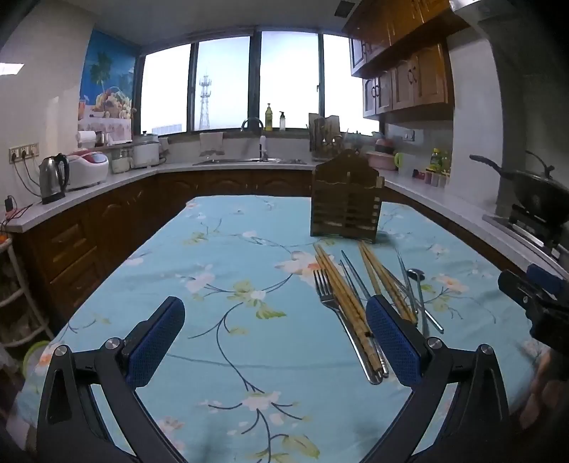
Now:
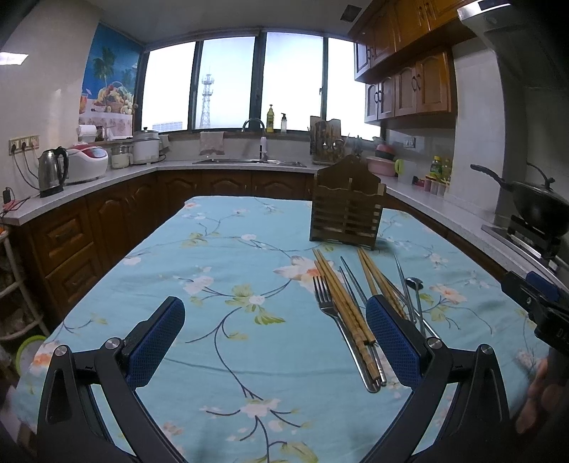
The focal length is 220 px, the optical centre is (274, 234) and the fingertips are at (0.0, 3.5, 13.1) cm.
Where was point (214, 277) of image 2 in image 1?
[215, 274]
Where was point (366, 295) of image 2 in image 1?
[367, 287]
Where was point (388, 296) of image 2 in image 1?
[389, 288]
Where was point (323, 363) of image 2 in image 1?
[324, 356]
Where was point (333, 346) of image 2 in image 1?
[333, 339]
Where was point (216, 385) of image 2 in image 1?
[217, 379]
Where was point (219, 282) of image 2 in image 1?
[220, 279]
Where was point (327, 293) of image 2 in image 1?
[328, 286]
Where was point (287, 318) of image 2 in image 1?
[288, 312]
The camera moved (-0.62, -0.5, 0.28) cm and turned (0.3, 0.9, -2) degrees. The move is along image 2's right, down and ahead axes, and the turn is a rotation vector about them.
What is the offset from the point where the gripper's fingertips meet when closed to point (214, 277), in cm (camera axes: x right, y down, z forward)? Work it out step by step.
Match in image 1: (215, 274)
Lens distortion: small
Corrected for the turn = (215, 274) rotated by (-0.3, -0.9, 2) degrees = (210, 273)
Shift in x = 210 − 214 = -4 px, too small to triangulate
Depth by eye ≈ 31.2 cm
Right of the camera ≈ -8.8 cm
Down from the camera ≈ 6.4 cm
Offset = (right, down, depth) − fingertips = (-8.8, 6.4, 31.2) − (0.0, 3.5, 13.1) = (-8.8, 2.9, 18.1) cm
Between the fingers? no
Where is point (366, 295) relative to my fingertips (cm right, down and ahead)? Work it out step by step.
Match in image 1: (367, 287)
Lens distortion: small
Corrected for the turn = (367, 287) rotated by (-0.3, -0.9, 2) degrees = (361, 291)
Shift in x = 361 − 366 = -5 px, too small to triangulate
Depth by eye ≈ 28.8 cm
Right of the camera ≈ 13.3 cm
Down from the camera ≈ 8.8 cm
Offset = (right, down, depth) − fingertips = (13.3, 8.8, 28.8) − (0.0, 3.5, 13.1) = (13.3, 5.3, 15.7) cm
Between the fingers? no
